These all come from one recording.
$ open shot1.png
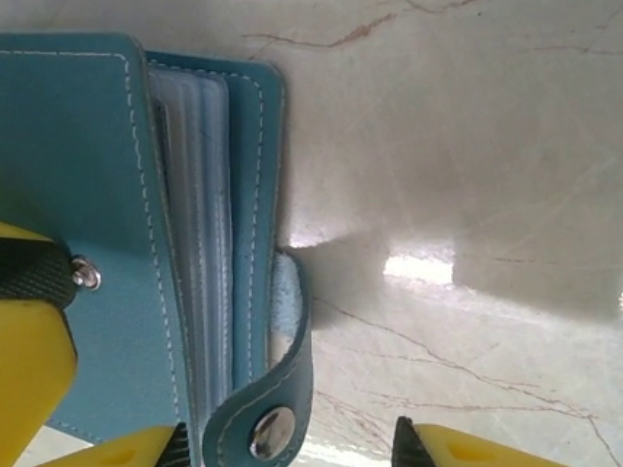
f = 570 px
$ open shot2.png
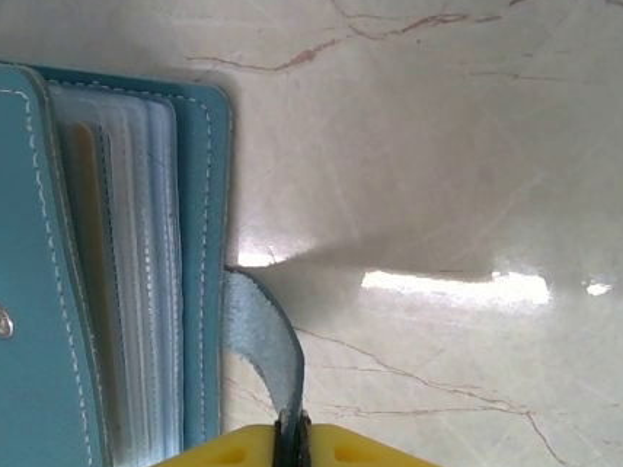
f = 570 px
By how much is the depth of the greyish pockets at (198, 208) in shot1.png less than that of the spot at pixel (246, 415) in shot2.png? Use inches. 1.1 inches
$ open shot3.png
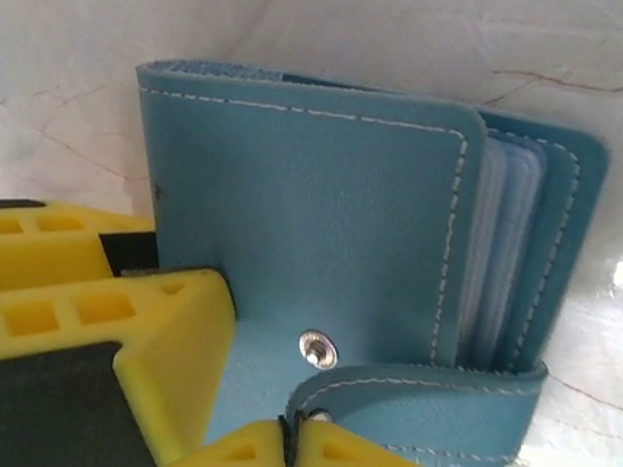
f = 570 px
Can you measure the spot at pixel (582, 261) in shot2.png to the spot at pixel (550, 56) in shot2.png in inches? 1.5 inches
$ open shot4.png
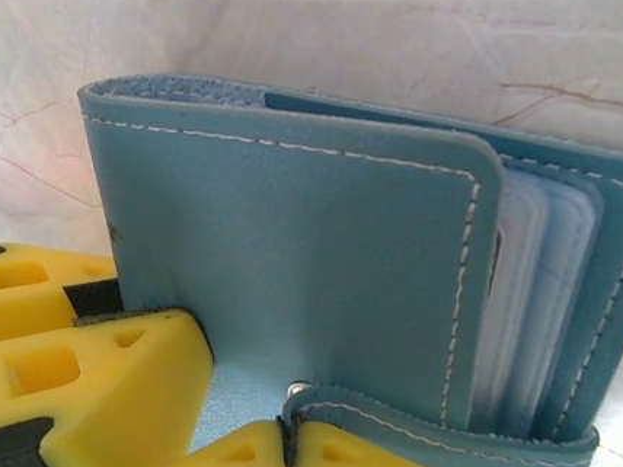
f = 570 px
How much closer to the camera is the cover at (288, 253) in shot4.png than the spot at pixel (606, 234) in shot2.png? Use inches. 1.0 inches
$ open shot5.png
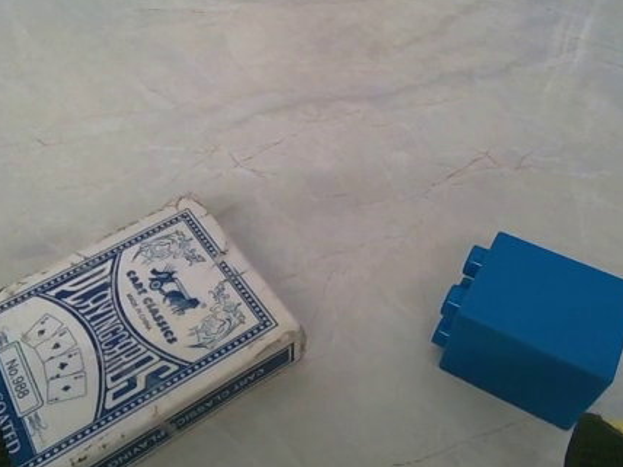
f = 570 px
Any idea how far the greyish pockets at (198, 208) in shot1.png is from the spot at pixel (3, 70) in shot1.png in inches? 1.9 inches
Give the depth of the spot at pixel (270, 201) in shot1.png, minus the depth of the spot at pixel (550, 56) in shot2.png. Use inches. 0.9 inches
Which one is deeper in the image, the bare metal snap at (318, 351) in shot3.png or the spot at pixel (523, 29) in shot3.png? the bare metal snap at (318, 351) in shot3.png
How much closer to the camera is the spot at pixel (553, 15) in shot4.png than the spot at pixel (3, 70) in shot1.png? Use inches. 1.6 inches
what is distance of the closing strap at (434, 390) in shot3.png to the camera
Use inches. 3.9 inches
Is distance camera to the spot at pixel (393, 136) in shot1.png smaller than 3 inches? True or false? false
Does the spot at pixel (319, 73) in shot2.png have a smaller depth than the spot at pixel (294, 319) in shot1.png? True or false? true
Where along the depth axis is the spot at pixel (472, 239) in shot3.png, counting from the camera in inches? 3.5 inches
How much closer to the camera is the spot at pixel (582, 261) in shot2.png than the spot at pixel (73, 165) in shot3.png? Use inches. 1.5 inches
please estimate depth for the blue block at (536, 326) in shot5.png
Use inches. 5.8 inches
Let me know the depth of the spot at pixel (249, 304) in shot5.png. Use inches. 6.5 inches
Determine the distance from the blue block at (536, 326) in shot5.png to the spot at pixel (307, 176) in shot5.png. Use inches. 4.2 inches
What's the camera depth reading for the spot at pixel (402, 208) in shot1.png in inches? 4.5 inches
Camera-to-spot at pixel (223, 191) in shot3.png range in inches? 4.2 inches
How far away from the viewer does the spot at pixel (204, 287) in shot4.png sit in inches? 3.7 inches
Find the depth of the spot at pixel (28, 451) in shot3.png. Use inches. 3.1 inches
